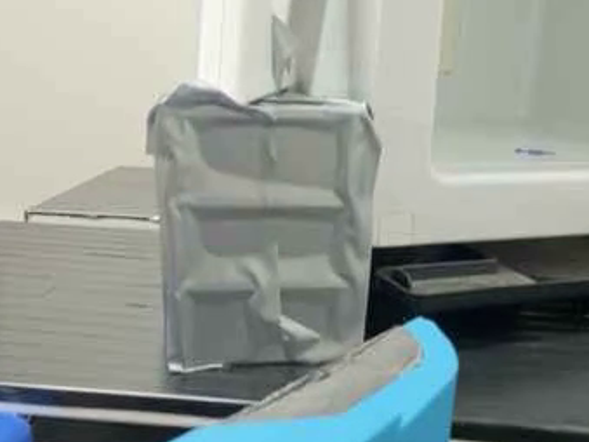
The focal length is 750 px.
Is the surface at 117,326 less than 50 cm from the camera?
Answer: Yes
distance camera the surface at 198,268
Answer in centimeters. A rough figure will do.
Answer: 32 cm
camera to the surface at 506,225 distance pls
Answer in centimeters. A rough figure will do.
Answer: 40 cm
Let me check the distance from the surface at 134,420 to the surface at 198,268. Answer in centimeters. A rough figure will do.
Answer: 7 cm
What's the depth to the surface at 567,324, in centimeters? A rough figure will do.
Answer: 38 cm
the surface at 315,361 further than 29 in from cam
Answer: No
